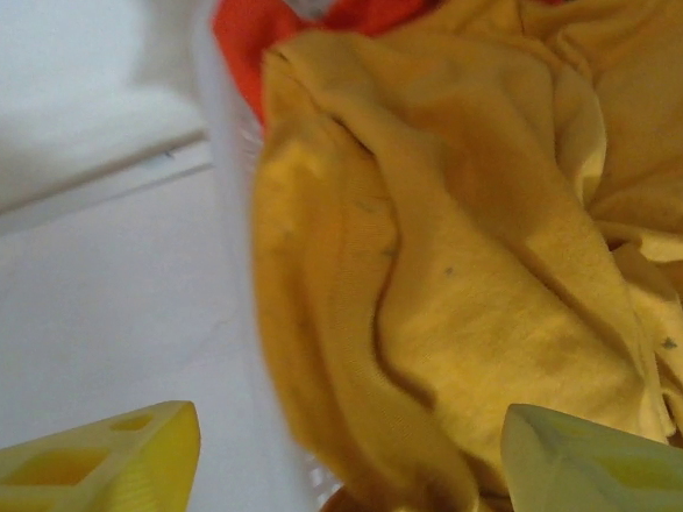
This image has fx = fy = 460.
Query: How far is the point at column 234, row 153 from the yellow tee located at column 464, row 272 in centimeters? Tell me briefly.
Result: Best guess: 12.7 centimetres.
Query: The point at column 340, row 237 is further than the yellow tee located at column 464, row 272 by how much in centimeters? Tell me briefly.
Result: 2.6 centimetres more distance.
Query: Is the point at column 94, row 450 more remote from the camera than the point at column 286, row 162? Return a boolean.
Result: False
Query: Can you measure the point at column 286, row 162 to the point at column 94, row 450 in centimeters? Tell me briefly.
Result: Estimated: 11.9 centimetres.
Query: farther from camera: the point at column 178, row 353 than the point at column 234, row 153? Return a boolean.
Result: True
Query: What's the spatial distance between the point at column 178, row 353 and the point at column 340, row 237 in centimeters? Tell me briefly.
Result: Estimated: 20.0 centimetres.
Query: Tell me how far into the scene the point at column 668, row 407 sits, measured from the camera. In centimeters, please. Tell me briefly.
Result: Somewhere near 14.4 centimetres.
